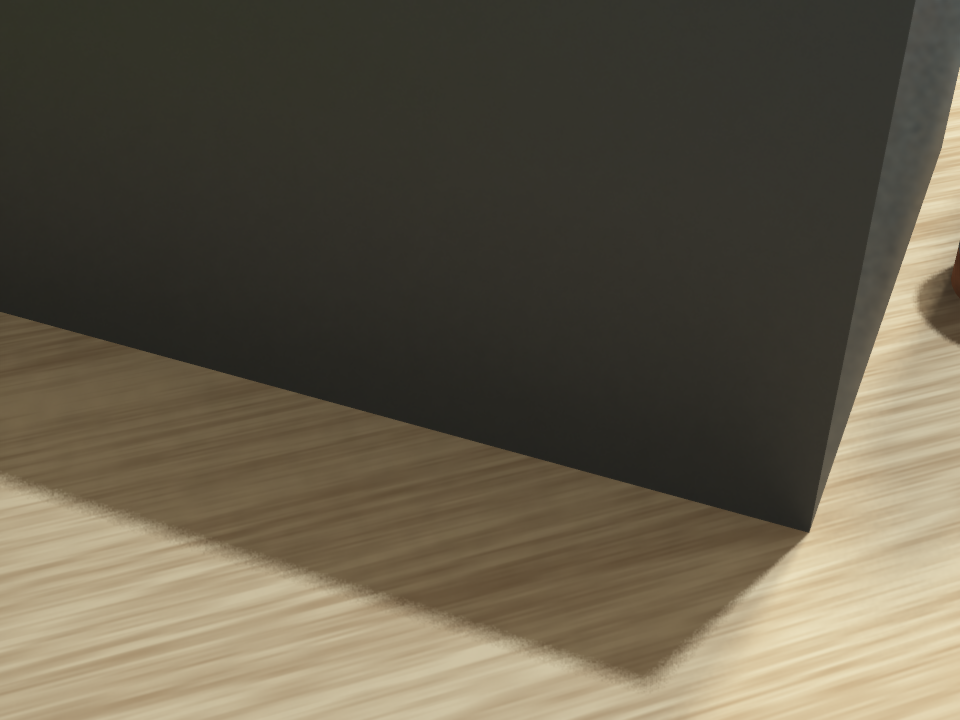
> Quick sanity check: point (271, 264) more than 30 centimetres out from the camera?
Yes
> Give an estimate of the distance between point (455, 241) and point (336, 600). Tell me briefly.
About 11.4 centimetres apart.
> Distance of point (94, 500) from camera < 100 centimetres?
Yes
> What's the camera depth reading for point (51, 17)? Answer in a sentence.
I'd say 45.0 centimetres.
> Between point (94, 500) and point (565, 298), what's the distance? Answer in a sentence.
I get 16.1 centimetres.
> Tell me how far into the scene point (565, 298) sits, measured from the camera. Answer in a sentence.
That's 42.9 centimetres.
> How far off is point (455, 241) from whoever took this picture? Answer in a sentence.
Its depth is about 43.4 centimetres.
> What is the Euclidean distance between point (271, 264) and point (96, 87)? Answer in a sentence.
My estimate is 8.0 centimetres.
